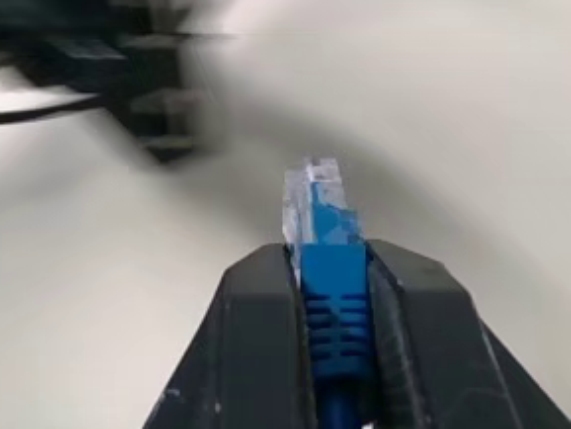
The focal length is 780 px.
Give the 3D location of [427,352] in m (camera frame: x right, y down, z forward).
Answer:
(0.013, 0.012, 0.070)

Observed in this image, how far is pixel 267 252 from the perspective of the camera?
0.09m

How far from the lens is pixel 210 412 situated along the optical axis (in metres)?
0.07

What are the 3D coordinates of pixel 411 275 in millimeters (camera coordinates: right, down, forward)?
(13, 6, 82)

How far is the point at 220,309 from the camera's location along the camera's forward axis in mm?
77

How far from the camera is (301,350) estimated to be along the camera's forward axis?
71mm

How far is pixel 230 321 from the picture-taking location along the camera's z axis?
73 mm

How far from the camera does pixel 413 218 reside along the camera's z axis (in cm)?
23.9

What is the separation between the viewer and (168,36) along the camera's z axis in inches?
8.53

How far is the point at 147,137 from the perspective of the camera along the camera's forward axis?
0.836ft

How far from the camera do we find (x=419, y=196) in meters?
0.24

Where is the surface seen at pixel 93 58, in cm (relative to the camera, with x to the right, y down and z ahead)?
(-5.6, -4.5, 22.3)
